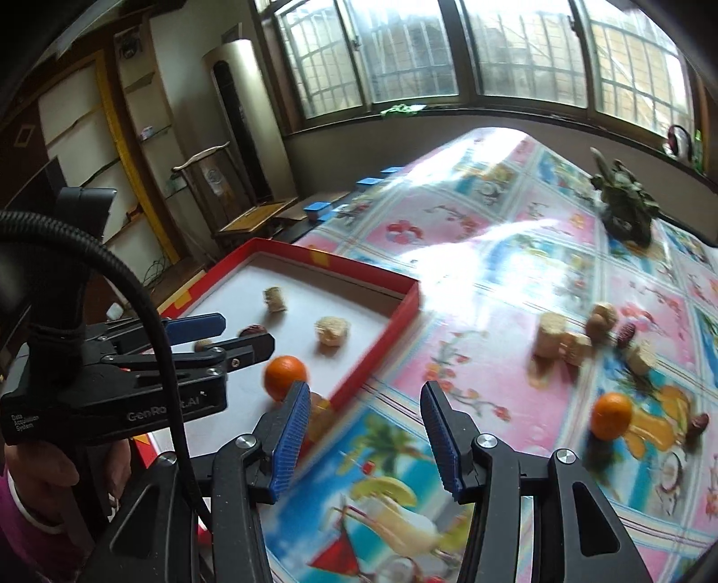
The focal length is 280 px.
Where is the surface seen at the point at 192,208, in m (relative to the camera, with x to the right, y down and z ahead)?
(-1.174, -0.766, 1.551)

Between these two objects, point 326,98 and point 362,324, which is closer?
point 362,324

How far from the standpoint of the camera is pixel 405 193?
1.215 ft

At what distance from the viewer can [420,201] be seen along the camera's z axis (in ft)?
1.176

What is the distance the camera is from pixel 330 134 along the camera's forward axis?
148.3 cm

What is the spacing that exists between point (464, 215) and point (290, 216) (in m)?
1.192

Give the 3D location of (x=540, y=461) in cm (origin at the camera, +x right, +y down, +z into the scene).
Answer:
(5.6, 4.5, 6.5)

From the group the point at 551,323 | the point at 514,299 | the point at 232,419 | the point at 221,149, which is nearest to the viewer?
the point at 551,323

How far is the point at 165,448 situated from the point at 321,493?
153mm

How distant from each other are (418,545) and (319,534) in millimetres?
60

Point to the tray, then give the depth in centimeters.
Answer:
(382, 341), 20.1 centimeters

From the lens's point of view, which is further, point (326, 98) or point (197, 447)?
point (326, 98)

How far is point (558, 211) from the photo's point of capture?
0.329 m

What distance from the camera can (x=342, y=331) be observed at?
0.225 metres

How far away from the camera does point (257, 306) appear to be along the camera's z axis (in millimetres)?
291

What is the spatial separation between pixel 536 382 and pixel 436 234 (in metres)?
0.226

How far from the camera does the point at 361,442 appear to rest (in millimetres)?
173

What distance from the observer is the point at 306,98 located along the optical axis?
1.596m
